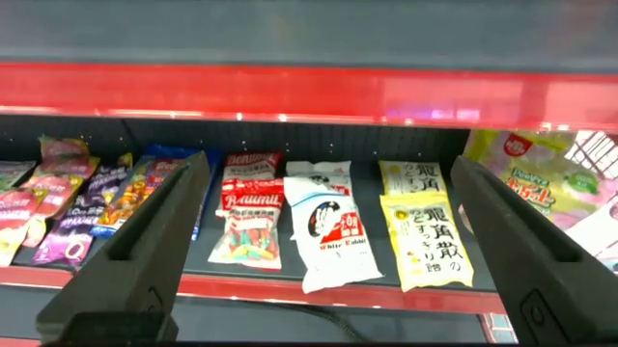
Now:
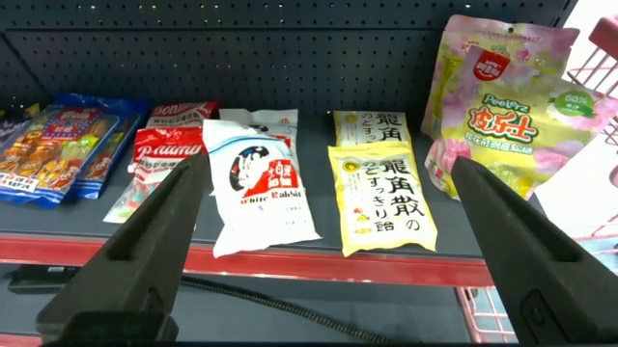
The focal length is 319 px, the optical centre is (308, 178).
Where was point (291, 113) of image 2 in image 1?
[345, 164]
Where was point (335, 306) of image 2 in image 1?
[370, 320]
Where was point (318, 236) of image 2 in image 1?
[381, 274]
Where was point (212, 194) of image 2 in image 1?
[293, 238]
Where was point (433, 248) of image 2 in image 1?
[470, 284]
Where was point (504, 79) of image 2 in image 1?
[528, 157]
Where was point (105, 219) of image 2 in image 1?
[209, 259]
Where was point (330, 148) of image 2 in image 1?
[381, 197]
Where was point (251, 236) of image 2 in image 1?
[332, 275]
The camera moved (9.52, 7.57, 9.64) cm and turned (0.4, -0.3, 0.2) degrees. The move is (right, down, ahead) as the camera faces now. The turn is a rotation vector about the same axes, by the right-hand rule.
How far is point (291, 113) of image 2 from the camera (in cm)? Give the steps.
Same point in image 1: (345, 164)
Lens distortion: small
Without the rotation = (345, 164) rotated by (-0.4, 0.3, -0.2) degrees = (347, 166)
Parallax in x = 347 - 291 = 56 px
Pixels from centre = 347 - 308 = 39 px
Depth = (focal length * move right - pixels from centre * move ahead) / parallax = (319 * 9.52 - 39 * 9.64) / 56 = (3036.88 - 375.96) / 56 = 2660.92 / 56 = 47.5 cm
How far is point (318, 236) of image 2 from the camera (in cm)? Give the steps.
Same point in image 1: (381, 274)
Lens distortion: small
Without the rotation = (381, 274) rotated by (-0.4, 0.3, -0.2) degrees = (383, 276)
Parallax in x = 383 - 318 = 65 px
Pixels from centre = 383 - 308 = 75 px
Depth = (focal length * move right - pixels from centre * move ahead) / parallax = (319 * 9.52 - 75 * 9.64) / 65 = (3036.88 - 723) / 65 = 2313.88 / 65 = 35.6 cm
